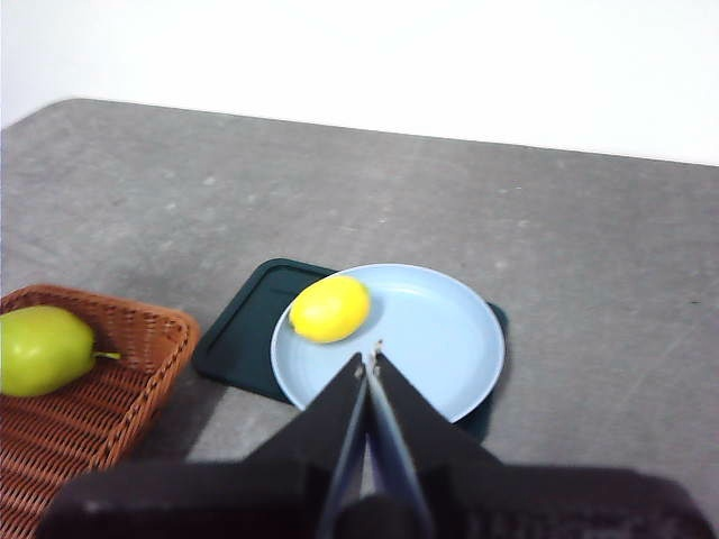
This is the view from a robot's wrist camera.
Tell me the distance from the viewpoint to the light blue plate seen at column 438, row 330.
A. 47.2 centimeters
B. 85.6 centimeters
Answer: A
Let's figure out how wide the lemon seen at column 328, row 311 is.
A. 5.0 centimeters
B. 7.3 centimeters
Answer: B
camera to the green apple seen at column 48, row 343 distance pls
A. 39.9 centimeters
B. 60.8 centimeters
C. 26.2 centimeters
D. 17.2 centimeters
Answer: A
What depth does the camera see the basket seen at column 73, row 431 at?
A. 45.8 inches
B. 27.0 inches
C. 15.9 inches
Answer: C
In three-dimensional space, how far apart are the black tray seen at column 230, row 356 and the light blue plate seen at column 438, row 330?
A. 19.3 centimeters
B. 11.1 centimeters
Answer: A
